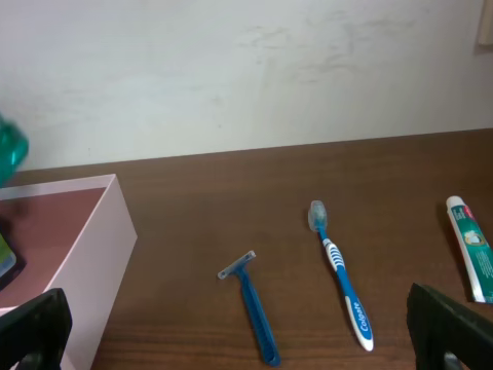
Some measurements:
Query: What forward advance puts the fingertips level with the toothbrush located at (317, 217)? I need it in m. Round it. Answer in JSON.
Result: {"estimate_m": 0.26}
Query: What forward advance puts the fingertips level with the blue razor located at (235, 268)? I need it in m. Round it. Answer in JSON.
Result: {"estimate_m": 0.21}
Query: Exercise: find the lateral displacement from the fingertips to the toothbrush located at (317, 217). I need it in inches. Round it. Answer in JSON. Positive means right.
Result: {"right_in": 4}
